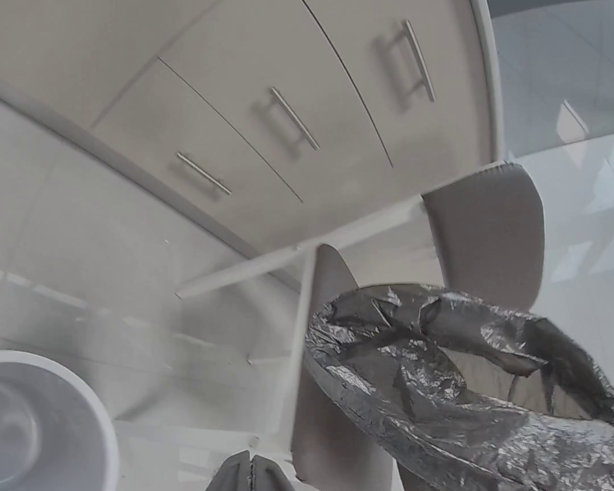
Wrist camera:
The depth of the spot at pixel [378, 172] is 66.5 cm.
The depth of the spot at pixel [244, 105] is 50.7 cm.
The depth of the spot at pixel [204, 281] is 66.3 cm.
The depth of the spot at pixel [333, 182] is 68.8 cm.
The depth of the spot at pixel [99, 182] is 58.6 cm.
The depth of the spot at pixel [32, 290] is 38.0 cm.
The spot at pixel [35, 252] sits 40.7 cm from the camera.
